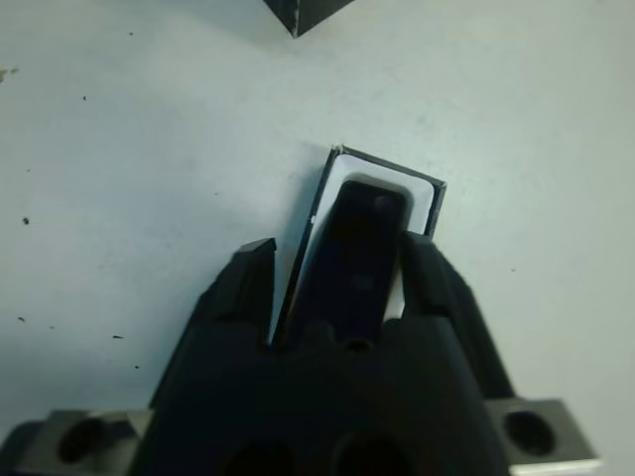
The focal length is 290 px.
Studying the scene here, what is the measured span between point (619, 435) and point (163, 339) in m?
0.254

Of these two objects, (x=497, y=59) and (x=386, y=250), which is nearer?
(x=386, y=250)

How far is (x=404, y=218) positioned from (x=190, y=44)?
0.389 feet

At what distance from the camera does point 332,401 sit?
0.049 meters

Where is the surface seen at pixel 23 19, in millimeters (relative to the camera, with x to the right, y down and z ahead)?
(-131, -101, 115)

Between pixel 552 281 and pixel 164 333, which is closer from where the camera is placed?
pixel 164 333

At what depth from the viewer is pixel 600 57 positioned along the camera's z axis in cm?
16.3

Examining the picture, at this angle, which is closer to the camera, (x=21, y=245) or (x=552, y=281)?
(x=21, y=245)

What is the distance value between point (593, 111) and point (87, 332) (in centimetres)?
27.6

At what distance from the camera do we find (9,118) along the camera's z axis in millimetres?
115

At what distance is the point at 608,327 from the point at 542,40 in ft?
0.537

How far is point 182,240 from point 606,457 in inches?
10.20

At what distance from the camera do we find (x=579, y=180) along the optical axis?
160 mm

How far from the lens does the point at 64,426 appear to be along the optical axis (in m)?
0.053

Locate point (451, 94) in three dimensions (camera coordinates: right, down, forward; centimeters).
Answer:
(6.2, -8.0, 14.7)

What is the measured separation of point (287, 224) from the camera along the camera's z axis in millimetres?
133

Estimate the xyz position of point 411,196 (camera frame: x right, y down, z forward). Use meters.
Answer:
(0.033, -0.023, 0.115)

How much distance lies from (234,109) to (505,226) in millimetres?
143

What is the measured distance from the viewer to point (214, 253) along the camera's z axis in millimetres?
128

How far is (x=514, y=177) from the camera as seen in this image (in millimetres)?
153

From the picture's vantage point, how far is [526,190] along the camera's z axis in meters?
0.154
